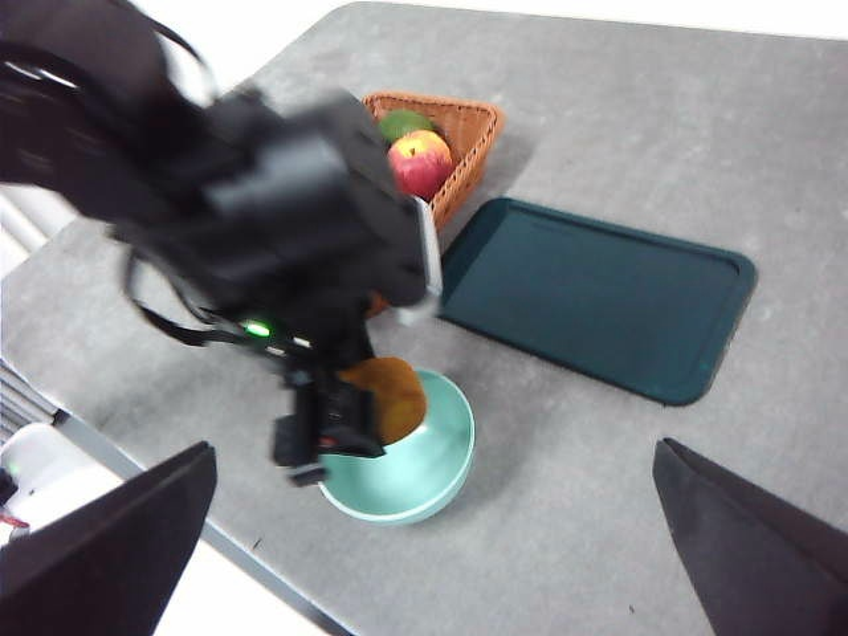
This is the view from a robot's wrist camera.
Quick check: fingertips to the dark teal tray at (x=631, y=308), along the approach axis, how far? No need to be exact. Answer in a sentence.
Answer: Projected onto the approach axis, the distance from the fingertips to the dark teal tray at (x=631, y=308) comes to 15 in.
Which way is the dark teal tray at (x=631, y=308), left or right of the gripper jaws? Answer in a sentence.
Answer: In the photo, the dark teal tray at (x=631, y=308) is found to the right of the gripper.
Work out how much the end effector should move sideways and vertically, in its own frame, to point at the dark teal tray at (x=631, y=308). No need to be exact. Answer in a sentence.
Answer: The in-plane displacement from the gripper axis to the dark teal tray at (x=631, y=308) amounts to 7 in right and 4 in down.
